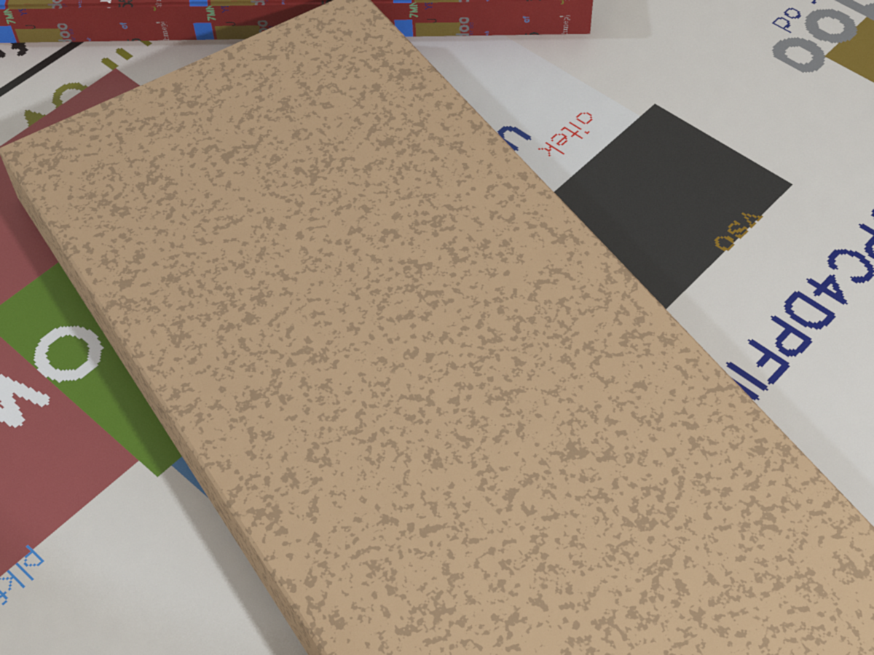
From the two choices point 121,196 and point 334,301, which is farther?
point 121,196

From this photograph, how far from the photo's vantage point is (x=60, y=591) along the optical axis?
327 millimetres

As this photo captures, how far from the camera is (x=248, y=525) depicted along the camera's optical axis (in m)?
0.31

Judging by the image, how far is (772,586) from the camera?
0.30 metres

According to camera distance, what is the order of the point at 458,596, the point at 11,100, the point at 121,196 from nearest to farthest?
the point at 458,596 → the point at 121,196 → the point at 11,100

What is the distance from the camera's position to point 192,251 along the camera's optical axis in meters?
0.36

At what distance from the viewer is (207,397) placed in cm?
33.2

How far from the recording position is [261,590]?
0.33 meters

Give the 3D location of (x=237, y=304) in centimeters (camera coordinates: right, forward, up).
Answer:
(-5.1, 34.9, 0.6)

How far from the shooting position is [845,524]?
1.010 ft

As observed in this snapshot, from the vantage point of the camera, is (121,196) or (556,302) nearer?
(556,302)

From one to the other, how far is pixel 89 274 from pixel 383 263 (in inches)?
3.01

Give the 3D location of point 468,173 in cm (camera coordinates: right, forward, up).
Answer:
(0.9, 37.3, 4.2)

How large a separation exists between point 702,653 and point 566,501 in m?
0.05

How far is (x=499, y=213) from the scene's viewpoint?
365mm

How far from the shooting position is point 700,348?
0.34 m

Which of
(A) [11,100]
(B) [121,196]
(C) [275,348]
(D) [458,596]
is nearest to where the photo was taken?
(D) [458,596]

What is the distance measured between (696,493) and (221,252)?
13.7cm

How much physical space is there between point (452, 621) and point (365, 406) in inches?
2.34

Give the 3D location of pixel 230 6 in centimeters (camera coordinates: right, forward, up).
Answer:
(-6.5, 42.9, 10.1)

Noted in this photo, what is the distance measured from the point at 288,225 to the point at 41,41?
134 mm

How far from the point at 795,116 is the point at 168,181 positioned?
0.19m
